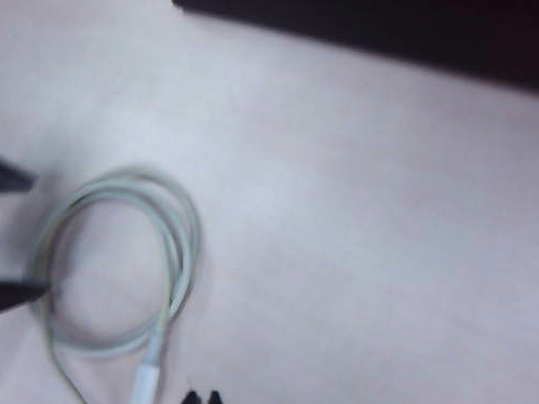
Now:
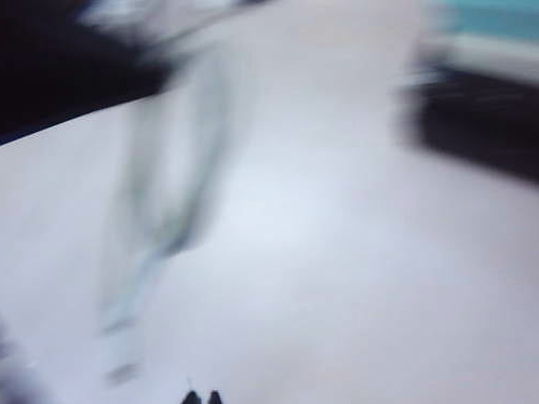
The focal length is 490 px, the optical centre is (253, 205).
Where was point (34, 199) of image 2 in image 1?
out of view
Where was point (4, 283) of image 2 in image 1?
out of view
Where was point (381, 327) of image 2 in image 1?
[142, 268]
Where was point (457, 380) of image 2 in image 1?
[231, 321]
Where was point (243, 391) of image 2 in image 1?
out of view
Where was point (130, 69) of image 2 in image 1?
moved
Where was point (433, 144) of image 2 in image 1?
[186, 4]
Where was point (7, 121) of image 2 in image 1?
moved
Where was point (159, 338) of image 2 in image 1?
out of view
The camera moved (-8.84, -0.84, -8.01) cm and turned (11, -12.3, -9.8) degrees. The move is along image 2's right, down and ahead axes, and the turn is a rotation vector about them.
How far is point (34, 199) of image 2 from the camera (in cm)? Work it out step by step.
In image 1: out of view, so can't triangulate
Estimated depth ≈ 56.2 cm
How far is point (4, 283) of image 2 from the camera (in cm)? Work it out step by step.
In image 1: out of view, so can't triangulate
Estimated depth ≈ 51.2 cm
